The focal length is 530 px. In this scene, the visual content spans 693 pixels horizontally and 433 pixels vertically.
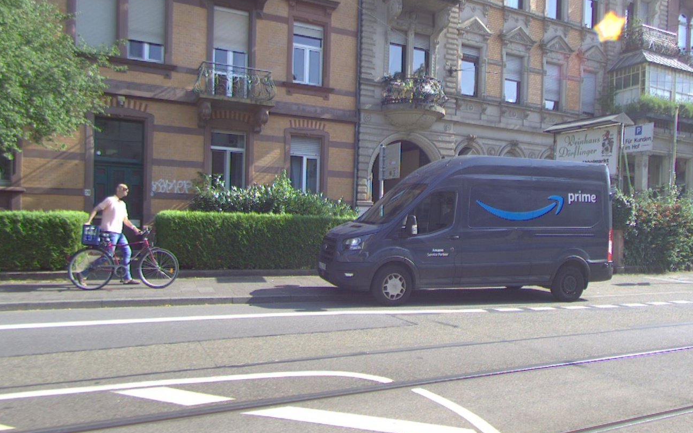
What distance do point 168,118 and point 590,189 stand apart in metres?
11.9

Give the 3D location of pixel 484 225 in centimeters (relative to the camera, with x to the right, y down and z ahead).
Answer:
(252, 15, 953)

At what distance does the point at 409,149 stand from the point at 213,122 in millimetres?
8885

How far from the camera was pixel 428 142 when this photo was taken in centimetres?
1966

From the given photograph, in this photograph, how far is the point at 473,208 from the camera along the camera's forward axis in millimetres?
9537

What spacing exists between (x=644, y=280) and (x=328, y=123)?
10.7m

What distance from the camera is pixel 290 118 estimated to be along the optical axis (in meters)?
17.6

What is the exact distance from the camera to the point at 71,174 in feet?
49.2

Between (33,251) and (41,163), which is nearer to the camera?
(33,251)

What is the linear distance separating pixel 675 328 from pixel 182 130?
13.7m

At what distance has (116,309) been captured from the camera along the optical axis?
8099mm

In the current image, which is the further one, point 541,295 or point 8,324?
point 541,295

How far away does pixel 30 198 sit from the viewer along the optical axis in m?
14.6

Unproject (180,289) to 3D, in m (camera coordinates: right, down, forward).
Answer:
(-2.96, 1.25, 9.61)

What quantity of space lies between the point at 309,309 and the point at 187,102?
10.2 meters

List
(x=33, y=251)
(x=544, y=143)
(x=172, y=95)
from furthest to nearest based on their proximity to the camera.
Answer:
(x=544, y=143) > (x=172, y=95) > (x=33, y=251)

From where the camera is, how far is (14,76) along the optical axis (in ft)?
32.4

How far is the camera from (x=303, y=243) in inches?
469

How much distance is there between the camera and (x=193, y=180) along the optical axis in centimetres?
1626

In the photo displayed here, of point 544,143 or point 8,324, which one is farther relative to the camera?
point 544,143

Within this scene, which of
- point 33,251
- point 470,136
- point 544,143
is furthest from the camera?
point 544,143

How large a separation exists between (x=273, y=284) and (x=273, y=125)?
819 centimetres

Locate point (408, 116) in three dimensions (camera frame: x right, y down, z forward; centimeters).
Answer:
(220, -335, 1852)
